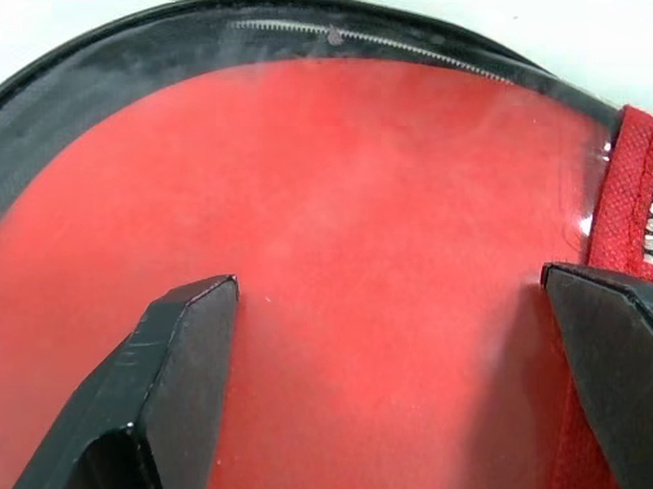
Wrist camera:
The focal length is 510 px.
The spot at (x=410, y=439) is how far from the camera, in meters?
Answer:
0.096 meters
What's the length of the vector from the red panel at (x=353, y=205) to the spot at (x=278, y=318), in meters?
Answer:
0.033 meters
In the actual world, the spot at (x=241, y=196) is how far from the spot at (x=519, y=272), in meters?
Answer:
0.067 meters
How far does the camera sit from the red panel at (x=353, y=205), in meters?
Answer:
0.122 meters
